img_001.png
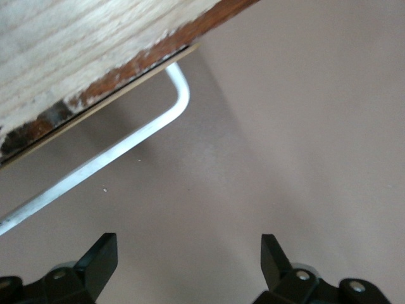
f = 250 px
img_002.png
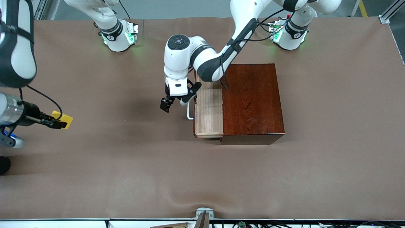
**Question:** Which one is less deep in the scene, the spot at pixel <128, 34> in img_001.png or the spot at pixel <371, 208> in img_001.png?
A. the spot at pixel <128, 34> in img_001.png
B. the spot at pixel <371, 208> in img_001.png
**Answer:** A

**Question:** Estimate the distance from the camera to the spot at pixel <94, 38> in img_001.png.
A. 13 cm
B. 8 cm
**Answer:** A

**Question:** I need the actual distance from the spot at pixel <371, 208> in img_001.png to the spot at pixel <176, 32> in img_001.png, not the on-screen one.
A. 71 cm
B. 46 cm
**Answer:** B

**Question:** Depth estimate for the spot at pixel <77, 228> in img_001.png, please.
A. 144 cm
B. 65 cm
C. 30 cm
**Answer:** C

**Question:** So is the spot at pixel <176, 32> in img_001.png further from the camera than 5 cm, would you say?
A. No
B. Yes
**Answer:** B

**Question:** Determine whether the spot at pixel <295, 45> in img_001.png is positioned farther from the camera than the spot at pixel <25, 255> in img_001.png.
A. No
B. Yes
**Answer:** B

